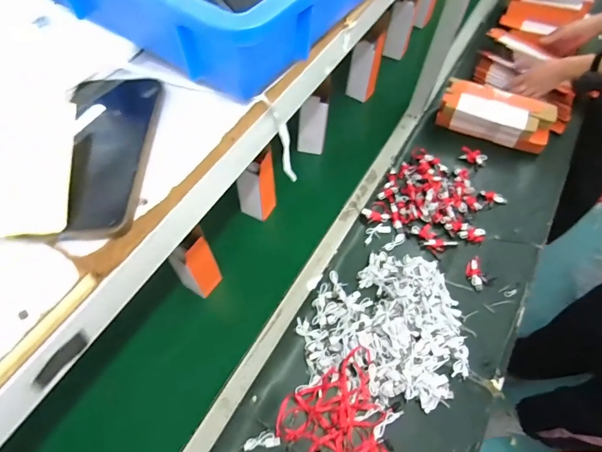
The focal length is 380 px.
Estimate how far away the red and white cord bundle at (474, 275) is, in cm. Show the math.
Edges: (471, 259), (480, 290)
True span ≈ 7.2 cm
Span in pixels = √((480 − 471)² + (290 − 259)²) = 32 px
Depth = focal length × true span / span in pixels = 380 × 7.2 / 32 = 85.5 cm
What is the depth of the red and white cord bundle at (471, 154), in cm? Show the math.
Edges: (461, 149), (487, 158)
True span ≈ 7.4 cm
Span in pixels = √((487 − 461)² + (158 − 149)²) = 28 px
Depth = focal length × true span / span in pixels = 380 × 7.4 / 28 = 100.4 cm
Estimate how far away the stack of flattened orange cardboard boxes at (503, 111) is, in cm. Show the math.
Edges: (441, 100), (550, 131)
True span ≈ 30.9 cm
Span in pixels = √((550 − 441)² + (131 − 100)²) = 113 px
Depth = focal length × true span / span in pixels = 380 × 30.9 / 113 = 103.9 cm
